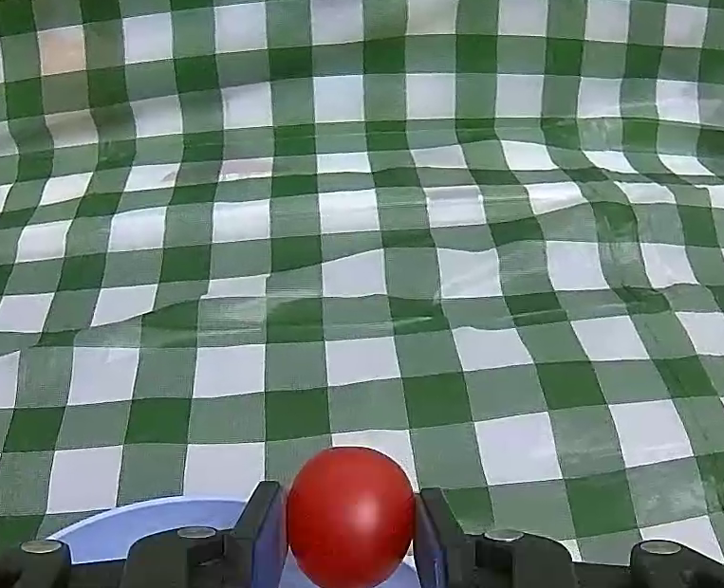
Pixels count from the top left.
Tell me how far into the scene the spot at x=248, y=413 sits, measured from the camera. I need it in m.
0.302
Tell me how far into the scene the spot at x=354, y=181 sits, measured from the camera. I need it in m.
0.426
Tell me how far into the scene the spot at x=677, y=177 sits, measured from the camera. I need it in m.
0.446
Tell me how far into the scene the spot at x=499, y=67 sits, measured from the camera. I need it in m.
0.456
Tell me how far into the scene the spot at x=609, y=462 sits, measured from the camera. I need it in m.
0.281
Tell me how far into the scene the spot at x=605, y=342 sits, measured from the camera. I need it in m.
0.331
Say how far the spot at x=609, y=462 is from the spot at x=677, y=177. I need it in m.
0.250
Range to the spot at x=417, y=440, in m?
0.290
